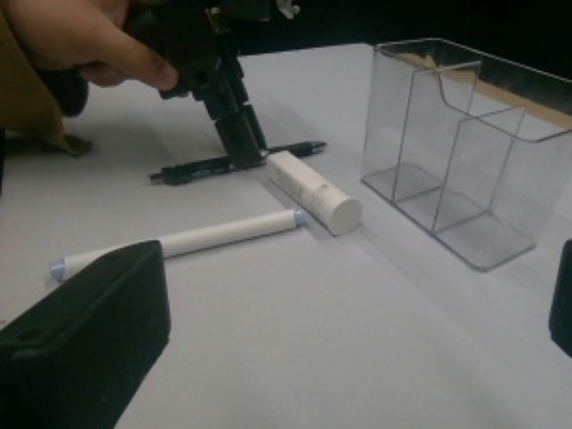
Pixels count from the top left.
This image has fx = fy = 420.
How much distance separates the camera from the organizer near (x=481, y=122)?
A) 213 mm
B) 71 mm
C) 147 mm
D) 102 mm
A) 213 mm

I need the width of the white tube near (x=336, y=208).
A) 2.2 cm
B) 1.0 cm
A) 2.2 cm

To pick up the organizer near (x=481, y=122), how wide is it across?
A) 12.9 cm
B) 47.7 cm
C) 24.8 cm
A) 12.9 cm

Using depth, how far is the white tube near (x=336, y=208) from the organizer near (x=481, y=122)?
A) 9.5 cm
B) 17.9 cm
A) 9.5 cm

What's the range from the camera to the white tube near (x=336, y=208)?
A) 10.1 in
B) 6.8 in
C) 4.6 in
A) 10.1 in

